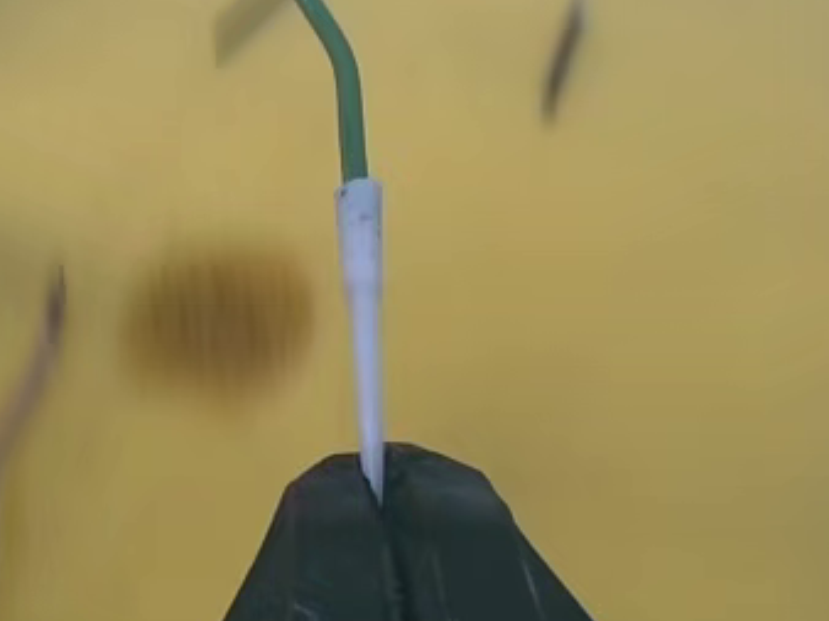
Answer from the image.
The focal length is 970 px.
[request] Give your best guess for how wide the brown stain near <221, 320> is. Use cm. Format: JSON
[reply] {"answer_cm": 3.3}
